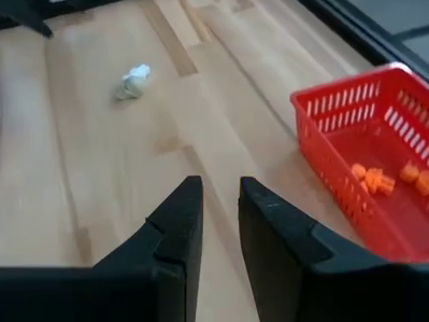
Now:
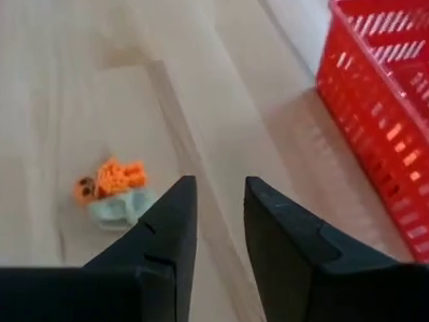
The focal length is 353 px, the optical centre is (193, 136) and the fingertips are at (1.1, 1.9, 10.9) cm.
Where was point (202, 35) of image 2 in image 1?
[218, 122]
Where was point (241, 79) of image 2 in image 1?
[247, 150]
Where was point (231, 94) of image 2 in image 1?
[241, 161]
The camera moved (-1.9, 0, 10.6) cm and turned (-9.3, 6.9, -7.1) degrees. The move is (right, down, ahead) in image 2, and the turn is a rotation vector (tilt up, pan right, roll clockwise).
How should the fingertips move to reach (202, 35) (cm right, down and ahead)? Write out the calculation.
Match in image 1: (218, 122)
Lens distortion: small, but there's too little parallax to triangulate reliably
Depth by eye ≈ 23.9 cm
Right of the camera = (x - centre x) · depth / focal length = (202 - 193) · 23.9 / 353 = 0.6 cm
Down from the camera = (y - centre y) · depth / focal length = (35 - 136) · 23.9 / 353 = -6.8 cm
Offset = (right, down, depth) - fingertips = (0.6, -6.8, 23.9) - (1.1, 1.9, 10.9) = (-0.5, -8.7, 13.0) cm
Between the fingers? no
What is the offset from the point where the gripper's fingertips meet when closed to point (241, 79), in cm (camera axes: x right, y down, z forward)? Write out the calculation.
Match in image 1: (247, 150)
Lens distortion: small
Corrected for the turn = (247, 150) rotated by (9.3, -6.9, 7.1) degrees = (206, 97)
Shift in x = 206 - 241 = -35 px
Pixels from centre = 206 - 193 = 13 px
Depth = (focal length · move right - pixels from centre · move ahead) / shift = (353 · (-1.9) - 13 · 10.6) / (-35) = (-670.7 - 137.8) / (-35) = -808.5 / (-35) = 23.1 cm
Right of the camera = (x - centre x) · depth / focal length = (241 - 193) · 23.1 / 353 = 3.1 cm
Down from the camera = (y - centre y) · depth / focal length = (79 - 136) · 23.1 / 353 = -3.7 cm
Offset = (right, down, depth) - fingertips = (3.1, -3.7, 23.1) - (1.1, 1.9, 10.9) = (2.0, -5.6, 12.2) cm
Between the fingers? no
